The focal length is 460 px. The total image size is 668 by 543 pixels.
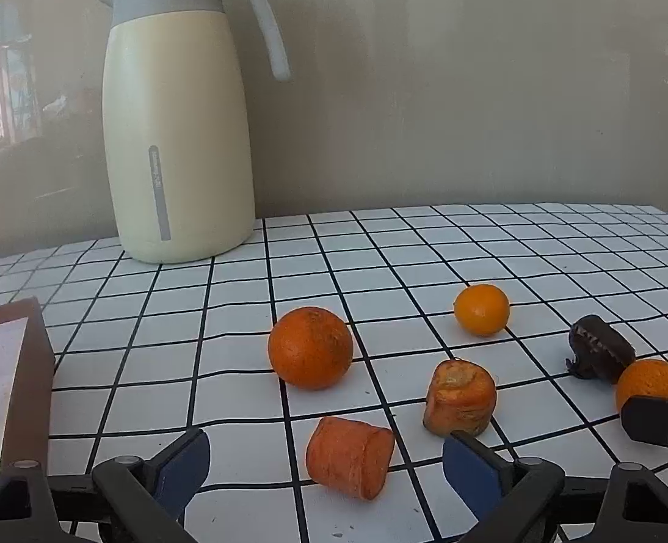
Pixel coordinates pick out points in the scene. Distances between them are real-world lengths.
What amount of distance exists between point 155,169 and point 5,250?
29.9 centimetres

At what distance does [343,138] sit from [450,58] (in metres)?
0.157

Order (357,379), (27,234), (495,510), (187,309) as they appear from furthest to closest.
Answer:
(27,234) → (187,309) → (357,379) → (495,510)

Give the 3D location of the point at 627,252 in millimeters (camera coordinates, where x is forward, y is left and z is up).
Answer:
(390, -292, 27)

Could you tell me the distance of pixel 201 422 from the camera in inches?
7.80

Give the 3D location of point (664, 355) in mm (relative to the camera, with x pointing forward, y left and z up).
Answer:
(230, -209, -46)

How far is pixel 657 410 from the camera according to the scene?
0.146 metres

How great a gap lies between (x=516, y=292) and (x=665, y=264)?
206mm

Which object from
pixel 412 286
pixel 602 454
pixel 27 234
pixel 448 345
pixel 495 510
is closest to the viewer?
pixel 495 510

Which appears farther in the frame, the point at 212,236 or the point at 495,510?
the point at 212,236

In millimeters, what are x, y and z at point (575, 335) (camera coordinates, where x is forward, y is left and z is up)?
(214, -126, -30)

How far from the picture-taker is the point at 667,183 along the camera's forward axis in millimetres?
573

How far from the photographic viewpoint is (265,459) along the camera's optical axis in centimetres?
17.8

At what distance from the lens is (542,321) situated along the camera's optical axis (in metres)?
0.275

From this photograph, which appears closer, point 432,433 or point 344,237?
point 432,433

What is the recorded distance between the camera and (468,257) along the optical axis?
37.1 cm

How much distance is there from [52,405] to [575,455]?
0.861ft

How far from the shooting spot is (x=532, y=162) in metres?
0.533

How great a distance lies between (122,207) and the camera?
358mm

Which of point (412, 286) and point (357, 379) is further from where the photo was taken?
point (412, 286)

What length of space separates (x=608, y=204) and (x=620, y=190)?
31mm

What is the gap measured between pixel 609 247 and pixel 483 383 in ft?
1.023

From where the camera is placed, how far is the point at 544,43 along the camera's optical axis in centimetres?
47.5
